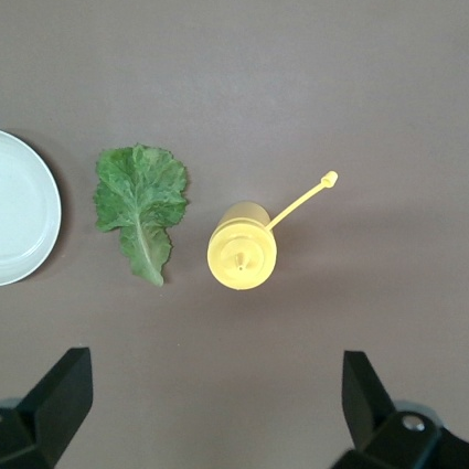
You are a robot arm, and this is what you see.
> If I'm the end effector, what's the offset to the leaf from my fingertips in centimeters?
The leaf is 12.0 cm left, 2.4 cm up and 36.6 cm forward.
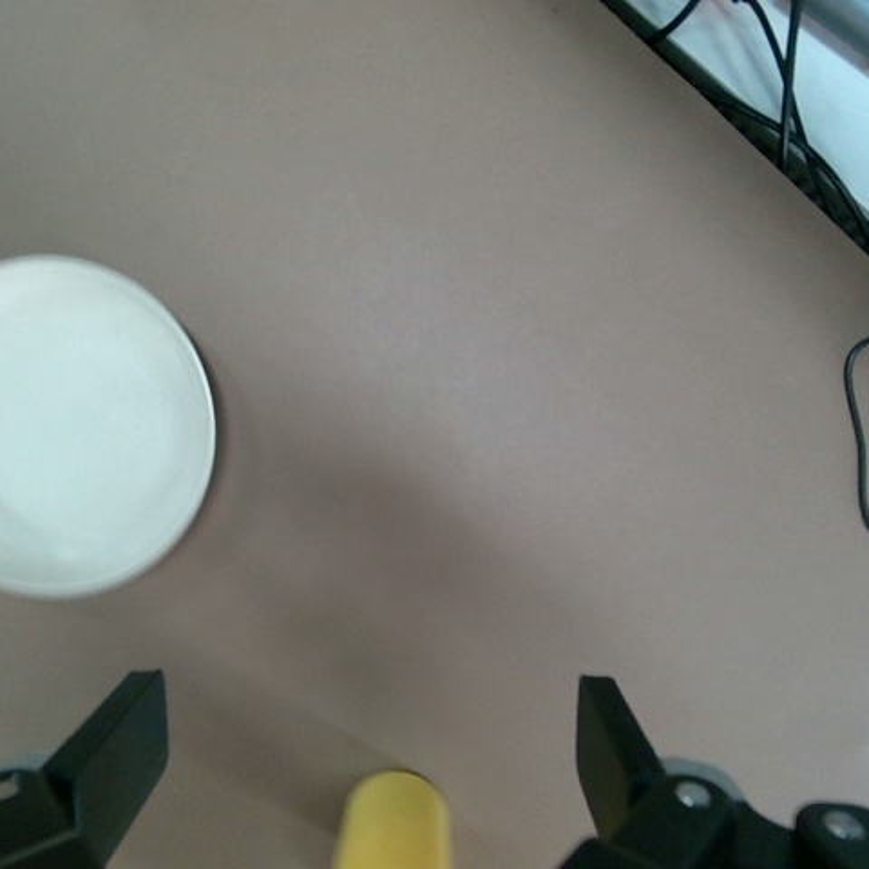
> If I'm the end effector, what's the offset to the plate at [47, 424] from my fingertips in centimeters?
The plate is 22.0 cm left, 3.6 cm up and 27.6 cm forward.
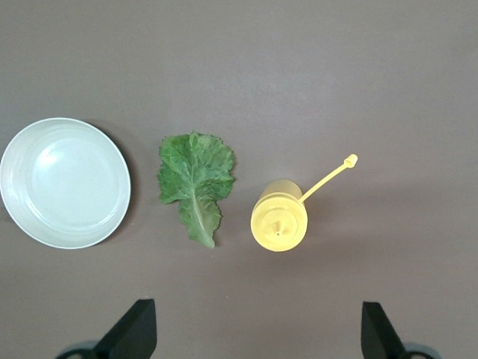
> If I'm the end effector, what's the offset to the leaf at [195, 179] from my fingertips in centimeters?
The leaf at [195, 179] is 12.0 cm left, 2.4 cm up and 36.6 cm forward.
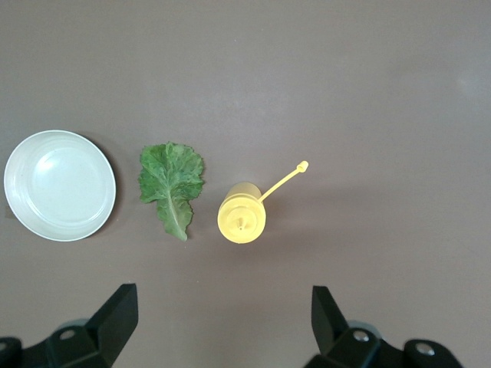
> If I'm the end effector, what's the offset to the leaf from my fingertips in centimeters?
The leaf is 11.9 cm left, 2.4 cm up and 36.5 cm forward.
